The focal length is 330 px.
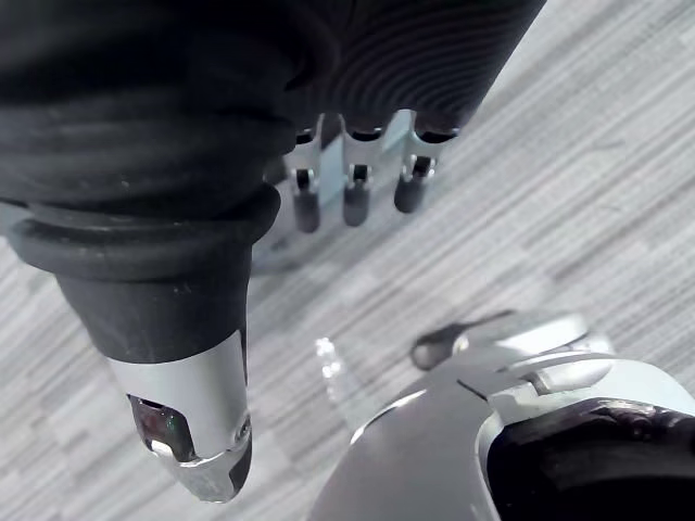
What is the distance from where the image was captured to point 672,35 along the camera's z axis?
0.485 metres

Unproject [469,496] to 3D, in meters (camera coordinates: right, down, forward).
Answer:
(0.051, 0.087, 0.126)

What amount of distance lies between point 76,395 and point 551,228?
1.008 m

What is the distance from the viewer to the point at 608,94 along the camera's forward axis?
0.504m

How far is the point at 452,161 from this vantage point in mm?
557

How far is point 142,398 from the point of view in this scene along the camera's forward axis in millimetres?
55

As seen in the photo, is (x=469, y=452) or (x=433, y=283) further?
(x=433, y=283)

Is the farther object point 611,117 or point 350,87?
point 611,117

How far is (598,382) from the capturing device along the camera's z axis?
129mm

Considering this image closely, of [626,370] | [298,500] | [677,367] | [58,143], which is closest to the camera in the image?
[58,143]

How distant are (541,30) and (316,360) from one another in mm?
680

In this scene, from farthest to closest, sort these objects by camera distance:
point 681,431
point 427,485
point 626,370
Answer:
point 626,370 → point 681,431 → point 427,485

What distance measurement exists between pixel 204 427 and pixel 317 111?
74mm

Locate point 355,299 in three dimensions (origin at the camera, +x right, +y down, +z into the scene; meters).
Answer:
(0.032, 0.046, 0.580)

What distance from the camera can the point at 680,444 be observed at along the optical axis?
0.146 metres

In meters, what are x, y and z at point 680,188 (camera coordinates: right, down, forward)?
(0.511, -0.127, 0.473)

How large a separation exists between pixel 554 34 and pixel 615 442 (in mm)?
645

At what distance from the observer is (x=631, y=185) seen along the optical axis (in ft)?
1.604

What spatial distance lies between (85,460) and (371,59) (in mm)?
962

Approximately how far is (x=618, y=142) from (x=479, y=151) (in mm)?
202

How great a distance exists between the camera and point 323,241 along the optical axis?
0.603 metres

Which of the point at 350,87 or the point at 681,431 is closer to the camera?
the point at 350,87

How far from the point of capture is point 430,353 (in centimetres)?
54.2
